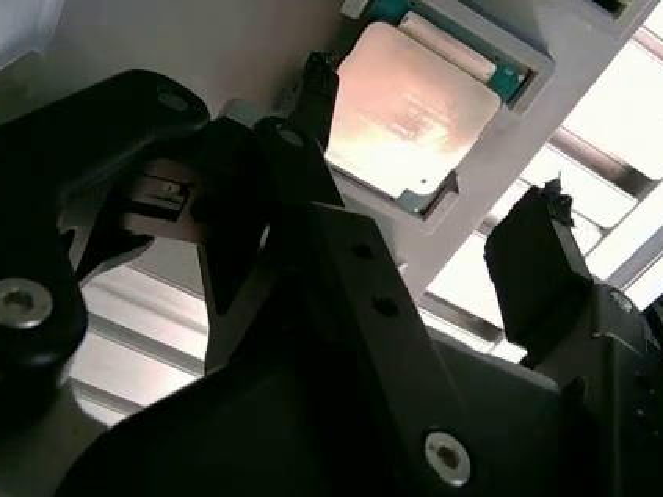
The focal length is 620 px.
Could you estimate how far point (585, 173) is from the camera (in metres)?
0.20

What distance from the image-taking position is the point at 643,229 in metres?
0.21

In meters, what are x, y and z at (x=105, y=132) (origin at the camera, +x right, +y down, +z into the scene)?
(-0.033, -0.017, 0.093)

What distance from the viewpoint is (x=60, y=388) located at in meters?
0.07

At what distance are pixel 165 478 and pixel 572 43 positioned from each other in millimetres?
155

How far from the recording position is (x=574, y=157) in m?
0.20

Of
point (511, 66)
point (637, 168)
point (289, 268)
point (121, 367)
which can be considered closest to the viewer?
point (289, 268)

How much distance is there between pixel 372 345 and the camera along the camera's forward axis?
7.3 cm

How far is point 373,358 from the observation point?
7.1 cm

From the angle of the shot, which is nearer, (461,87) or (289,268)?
(289,268)

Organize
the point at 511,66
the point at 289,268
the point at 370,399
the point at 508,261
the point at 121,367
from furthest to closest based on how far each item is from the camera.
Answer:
the point at 121,367, the point at 511,66, the point at 508,261, the point at 289,268, the point at 370,399

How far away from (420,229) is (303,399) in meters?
0.12

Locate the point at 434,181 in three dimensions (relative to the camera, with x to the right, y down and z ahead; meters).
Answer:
(0.030, -0.020, 0.180)

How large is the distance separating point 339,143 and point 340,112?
0.39 inches

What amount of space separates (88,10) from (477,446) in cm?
16.0

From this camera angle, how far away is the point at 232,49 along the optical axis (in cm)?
17.6

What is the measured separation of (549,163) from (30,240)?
0.542ft

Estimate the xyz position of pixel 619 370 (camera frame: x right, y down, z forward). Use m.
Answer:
(0.042, 0.018, 0.090)

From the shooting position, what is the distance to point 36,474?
62mm

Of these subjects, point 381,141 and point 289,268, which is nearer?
point 289,268

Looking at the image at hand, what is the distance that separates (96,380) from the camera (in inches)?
10.77

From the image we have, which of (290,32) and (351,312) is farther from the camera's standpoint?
(290,32)
